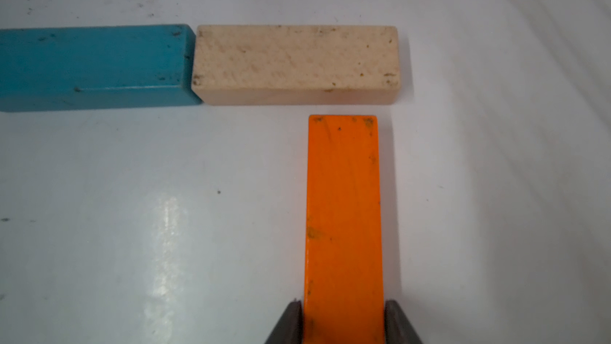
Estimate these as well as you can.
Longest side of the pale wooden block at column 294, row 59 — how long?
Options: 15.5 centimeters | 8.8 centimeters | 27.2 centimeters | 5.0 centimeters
8.8 centimeters
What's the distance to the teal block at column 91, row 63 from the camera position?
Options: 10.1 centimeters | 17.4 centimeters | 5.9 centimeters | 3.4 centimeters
10.1 centimeters
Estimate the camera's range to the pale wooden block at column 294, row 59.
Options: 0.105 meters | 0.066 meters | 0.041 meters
0.105 meters
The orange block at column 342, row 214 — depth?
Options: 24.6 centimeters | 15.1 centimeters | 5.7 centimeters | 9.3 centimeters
9.3 centimeters
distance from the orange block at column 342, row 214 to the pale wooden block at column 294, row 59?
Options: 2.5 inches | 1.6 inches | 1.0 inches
2.5 inches
